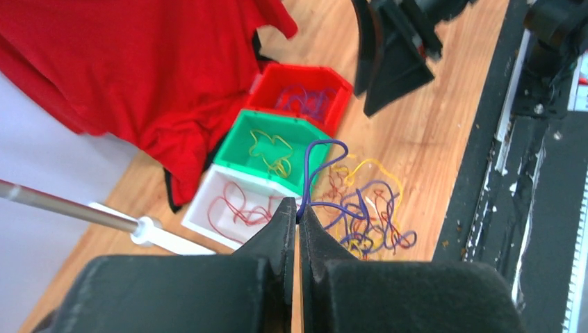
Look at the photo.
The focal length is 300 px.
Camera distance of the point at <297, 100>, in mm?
Roughly 642 mm.
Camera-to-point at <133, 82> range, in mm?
Roughly 598 mm.
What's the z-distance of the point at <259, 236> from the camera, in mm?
Roughly 98 mm.
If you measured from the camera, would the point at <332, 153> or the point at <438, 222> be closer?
The point at <438, 222>.
